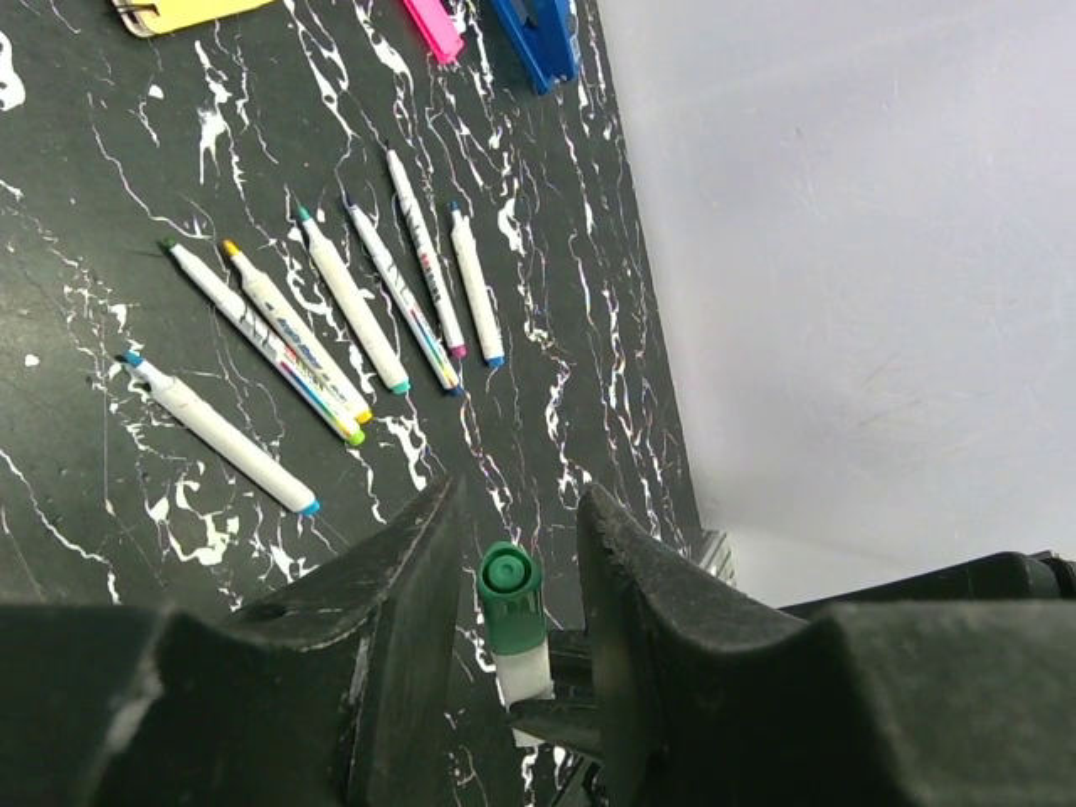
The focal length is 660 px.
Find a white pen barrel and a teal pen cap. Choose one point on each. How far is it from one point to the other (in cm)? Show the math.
White pen barrel: pixel (180, 402), depth ≈ 27.2 cm
Teal pen cap: pixel (510, 579), depth ≈ 12.3 cm
Offset in the image plane ≈ 14.4 cm
Depth offset = 27.2 - 12.3 = 14.9 cm
Total distance = sqrt(offset in the image plane^2 + depth offset^2) = sqrt(14.4^2 + 14.9^2) = 20.7 cm
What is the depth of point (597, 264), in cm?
59.4
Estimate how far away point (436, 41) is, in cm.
41.9
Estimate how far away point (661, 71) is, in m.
0.653
